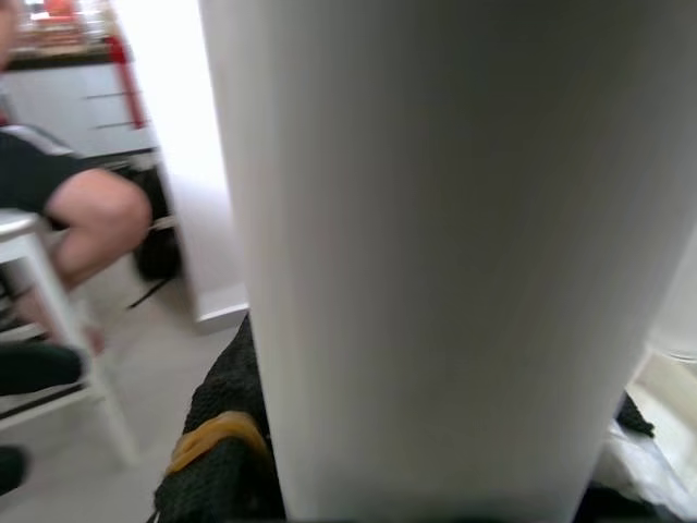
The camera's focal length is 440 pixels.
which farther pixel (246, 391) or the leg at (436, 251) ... pixel (246, 391)
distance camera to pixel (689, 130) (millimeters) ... 41
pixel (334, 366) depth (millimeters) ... 52
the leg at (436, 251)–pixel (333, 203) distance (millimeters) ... 11
